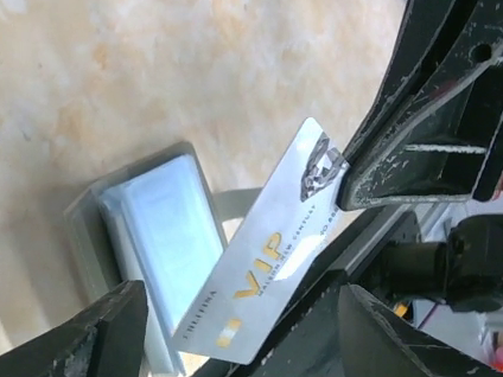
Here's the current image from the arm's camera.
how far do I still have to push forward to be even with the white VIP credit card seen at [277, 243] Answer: 31 millimeters ahead.
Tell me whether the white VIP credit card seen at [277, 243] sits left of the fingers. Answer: Nope.
